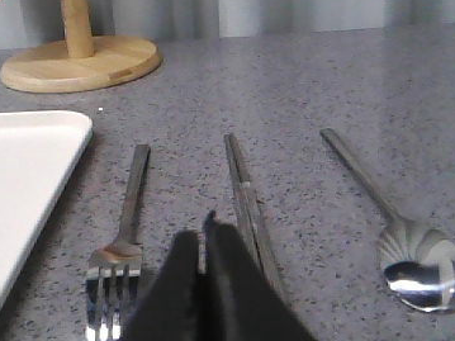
- How far left/right must the TCP travel to sit in line with the spoon @ (403, 238), in m?
- right: 0.09 m
- What advance is still needed to bring the fingertips level with the spoon @ (403, 238), in m?
- approx. 0.16 m
